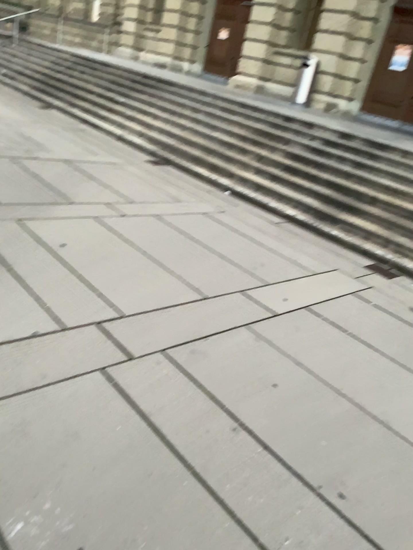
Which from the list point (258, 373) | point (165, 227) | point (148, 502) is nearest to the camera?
point (148, 502)

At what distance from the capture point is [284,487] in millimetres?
1948

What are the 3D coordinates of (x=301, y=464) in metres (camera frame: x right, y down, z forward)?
(0.44, 0.90, 2.10)

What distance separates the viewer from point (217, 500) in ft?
5.94

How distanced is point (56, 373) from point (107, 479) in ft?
2.25

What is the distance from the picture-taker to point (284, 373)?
276cm

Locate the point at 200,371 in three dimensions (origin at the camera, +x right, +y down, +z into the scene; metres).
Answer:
(-0.03, 0.58, 2.58)

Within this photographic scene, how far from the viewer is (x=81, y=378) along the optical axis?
2.29 meters

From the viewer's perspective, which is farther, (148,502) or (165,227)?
(165,227)

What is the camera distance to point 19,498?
1.63 m

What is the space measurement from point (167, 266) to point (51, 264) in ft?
3.14

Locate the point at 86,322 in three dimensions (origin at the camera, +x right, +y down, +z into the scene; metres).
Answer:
(-0.73, 0.32, 2.77)

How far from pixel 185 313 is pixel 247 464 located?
1317 mm

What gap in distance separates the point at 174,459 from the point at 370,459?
98 centimetres

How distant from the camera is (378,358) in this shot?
10.5 feet

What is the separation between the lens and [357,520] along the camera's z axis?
1.88 metres

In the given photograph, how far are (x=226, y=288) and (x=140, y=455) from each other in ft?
6.46

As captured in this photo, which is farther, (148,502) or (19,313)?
(19,313)

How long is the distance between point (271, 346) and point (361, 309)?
1.31 m

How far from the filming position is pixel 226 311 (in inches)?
132

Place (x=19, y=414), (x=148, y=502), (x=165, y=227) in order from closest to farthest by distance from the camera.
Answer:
(x=148, y=502), (x=19, y=414), (x=165, y=227)

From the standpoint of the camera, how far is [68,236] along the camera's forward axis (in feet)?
13.1

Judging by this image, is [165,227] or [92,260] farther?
[165,227]
